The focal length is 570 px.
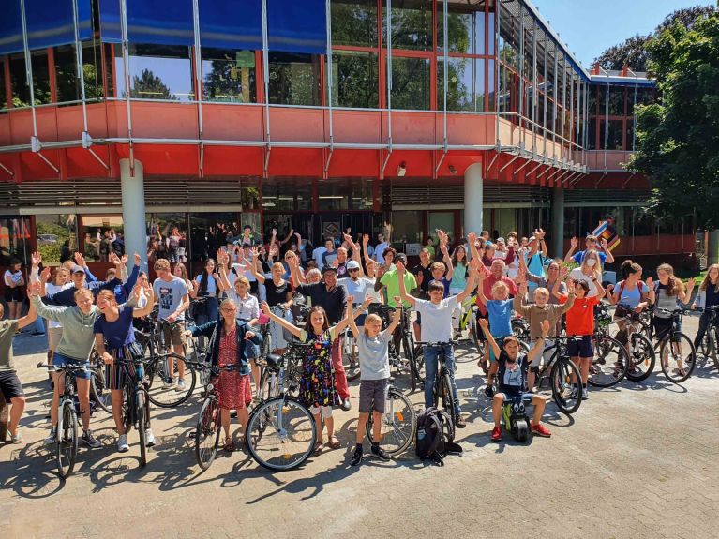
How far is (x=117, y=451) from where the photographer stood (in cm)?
672

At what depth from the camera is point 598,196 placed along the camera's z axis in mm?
29734

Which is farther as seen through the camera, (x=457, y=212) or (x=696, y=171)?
(x=457, y=212)

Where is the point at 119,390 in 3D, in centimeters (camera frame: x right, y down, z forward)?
(-283, 143, 671)

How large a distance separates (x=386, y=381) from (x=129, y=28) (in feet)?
40.7

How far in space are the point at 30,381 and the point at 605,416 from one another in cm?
905

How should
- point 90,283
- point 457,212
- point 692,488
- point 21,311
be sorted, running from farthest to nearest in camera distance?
point 457,212
point 21,311
point 90,283
point 692,488

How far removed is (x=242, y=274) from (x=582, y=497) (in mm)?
6320

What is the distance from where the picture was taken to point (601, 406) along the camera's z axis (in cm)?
806

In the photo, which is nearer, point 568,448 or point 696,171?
point 568,448

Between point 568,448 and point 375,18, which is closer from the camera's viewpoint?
point 568,448

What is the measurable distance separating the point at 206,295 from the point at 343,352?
8.86 feet

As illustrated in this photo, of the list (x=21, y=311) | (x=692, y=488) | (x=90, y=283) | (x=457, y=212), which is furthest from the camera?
(x=457, y=212)

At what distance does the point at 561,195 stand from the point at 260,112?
18490mm

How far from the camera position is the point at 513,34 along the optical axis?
782 inches

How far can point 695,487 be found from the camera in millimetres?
5715

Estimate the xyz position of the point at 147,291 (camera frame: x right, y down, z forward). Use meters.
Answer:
(-2.79, 0.30, 7.51)

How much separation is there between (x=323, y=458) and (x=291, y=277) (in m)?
3.61

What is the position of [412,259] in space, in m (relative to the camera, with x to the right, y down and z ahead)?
(2.14, -0.41, 22.83)

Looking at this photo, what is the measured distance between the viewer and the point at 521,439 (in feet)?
22.4

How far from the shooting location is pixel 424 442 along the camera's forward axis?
640cm

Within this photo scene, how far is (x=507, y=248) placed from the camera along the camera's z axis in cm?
1229

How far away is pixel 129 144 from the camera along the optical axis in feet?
47.5
